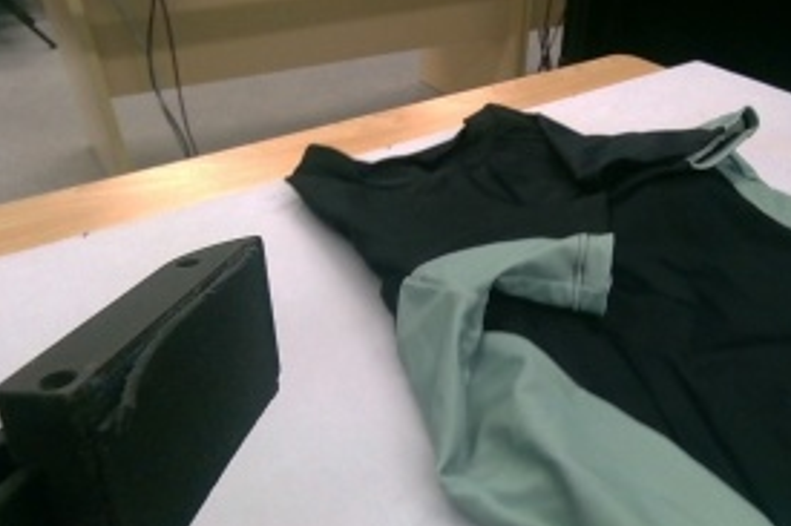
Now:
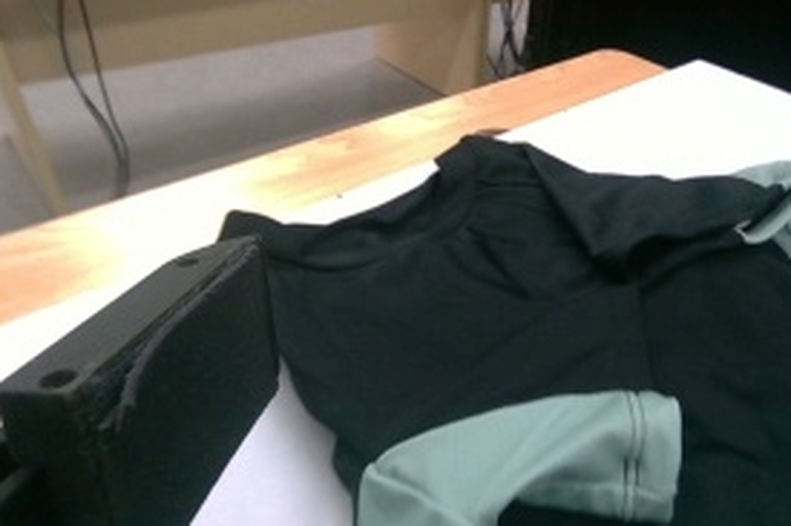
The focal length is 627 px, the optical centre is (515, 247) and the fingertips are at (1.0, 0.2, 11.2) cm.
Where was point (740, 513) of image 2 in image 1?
[663, 328]
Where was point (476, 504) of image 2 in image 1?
[473, 282]
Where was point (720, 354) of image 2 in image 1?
[668, 246]
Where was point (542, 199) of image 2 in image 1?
[545, 150]
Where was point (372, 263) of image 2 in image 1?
[412, 184]
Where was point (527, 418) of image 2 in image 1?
[512, 247]
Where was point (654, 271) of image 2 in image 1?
[621, 187]
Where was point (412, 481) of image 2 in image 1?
[434, 280]
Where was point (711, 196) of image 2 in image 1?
[672, 139]
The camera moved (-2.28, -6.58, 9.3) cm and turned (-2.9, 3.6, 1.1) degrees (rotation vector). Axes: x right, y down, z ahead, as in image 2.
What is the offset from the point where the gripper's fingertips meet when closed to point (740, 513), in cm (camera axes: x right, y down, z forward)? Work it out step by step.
Match in image 1: (663, 328)
Lens distortion: small
Without the rotation = (663, 328) rotated by (2.9, -3.6, -1.1) degrees = (623, 293)
Parallax in y = 293 − 513 = -220 px
Pixels from centre = 293 − 247 = 46 px
Depth = (focal length × move down − pixels from centre × move ahead) / parallax = (627 × (-6.58) − 46 × 9.3) / (-220) = (-4125.66 − 427.8) / (-220) = -4553.46 / (-220) = 20.7 cm
Right of the camera = (x − centre x) × depth / focal length = (740 − 515) × 20.7 / 627 = 7.4 cm
Down from the camera = (y − centre y) × depth / focal length = (513 − 247) × 20.7 / 627 = 8.8 cm
From the fingertips = (right, down, depth) − fingertips = (7.4, 8.8, 20.7) − (1.0, 0.2, 11.2) = (6.4, 8.6, 9.5) cm
Between the fingers? no
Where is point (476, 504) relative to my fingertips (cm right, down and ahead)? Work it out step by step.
Match in image 1: (473, 282)
Lens distortion: small
Without the rotation = (473, 282) rotated by (2.9, -3.6, -1.1) degrees = (434, 252)
Parallax in y = 252 − 504 = -252 px
Pixels from centre = 252 − 247 = 5 px
Depth = (focal length × move down − pixels from centre × move ahead) / parallax = (627 × (-6.58) − 5 × 9.3) / (-252) = (-4125.66 − 46.5) / (-252) = -4172.16 / (-252) = 16.6 cm
Right of the camera = (x − centre x) × depth / focal length = (476 − 515) × 16.6 / 627 = -1.0 cm
Down from the camera = (y − centre y) × depth / focal length = (504 − 247) × 16.6 / 627 = 6.8 cm
From the fingertips = (right, down, depth) − fingertips = (-1.0, 6.8, 16.6) − (1.0, 0.2, 11.2) = (-2.0, 6.6, 5.4) cm
Between the fingers? no
